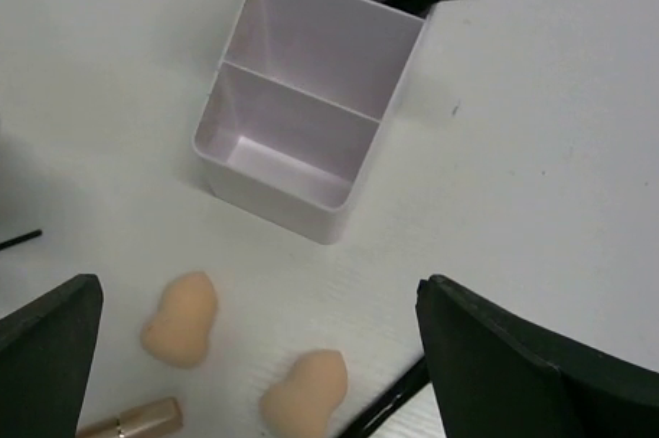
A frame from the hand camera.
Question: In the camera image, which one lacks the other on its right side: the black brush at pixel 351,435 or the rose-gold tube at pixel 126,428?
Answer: The black brush.

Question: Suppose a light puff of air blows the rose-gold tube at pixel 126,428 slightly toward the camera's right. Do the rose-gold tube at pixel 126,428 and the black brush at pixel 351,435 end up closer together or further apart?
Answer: Closer together.

